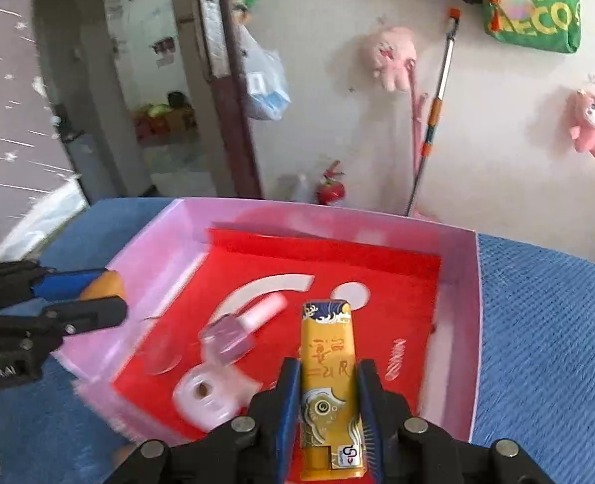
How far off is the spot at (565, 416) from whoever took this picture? It's 5.3 in away.
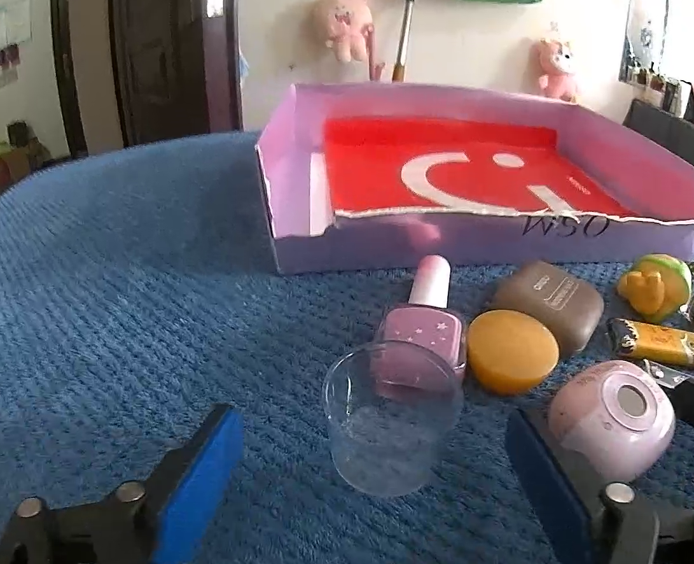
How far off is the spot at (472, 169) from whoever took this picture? It's 12.8 in away.
